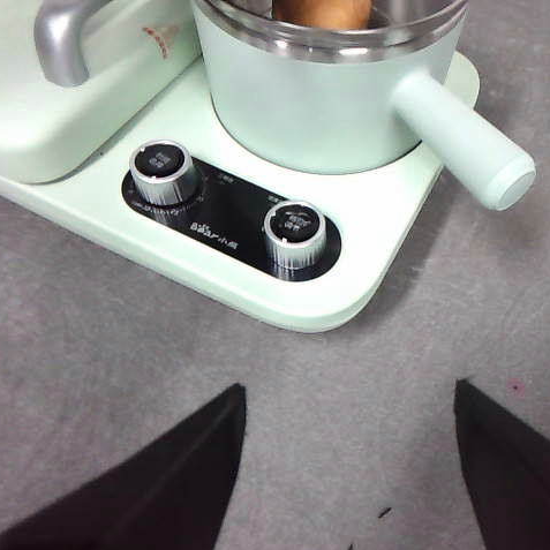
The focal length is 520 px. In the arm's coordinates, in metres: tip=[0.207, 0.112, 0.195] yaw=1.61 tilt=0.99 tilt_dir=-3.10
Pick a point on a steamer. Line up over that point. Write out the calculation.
Steamer: pixel (317, 104)
Spot straight below the gripper: (345, 534)
Offset right in the picture ≈ -0.019 m
Offset up in the picture ≈ 0.185 m
Picture right, in the arm's axes = (cos(yaw), sin(yaw)) = (cos(1.61), sin(1.61)) = (-0.039, 0.999)
Picture up, in the arm's axes = (-sin(yaw), cos(yaw)) = (-0.999, -0.039)
Move = offset right * picture right + offset up * picture up = -0.019 * (-0.039, 0.999) + 0.185 * (-0.999, -0.039) = (-0.184, -0.026) m
Target = tip + move = (0.207, 0.112) + (-0.184, -0.026) = (0.023, 0.086) m
Distance to move = sqrt((-0.184)^2 + (-0.026)^2) = 0.186 m
Already lined up (within 0.02 m)? 0.186 >= 0.02, so no
